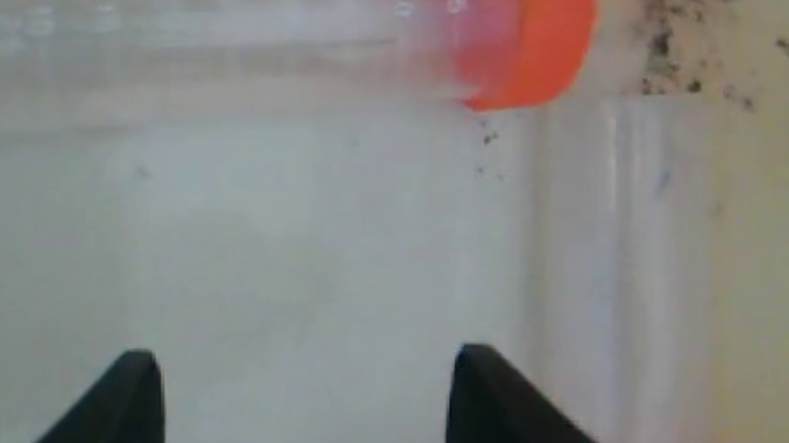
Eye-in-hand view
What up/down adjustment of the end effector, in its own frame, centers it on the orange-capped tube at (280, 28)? up 4.5 centimeters
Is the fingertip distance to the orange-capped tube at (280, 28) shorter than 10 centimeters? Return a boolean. true
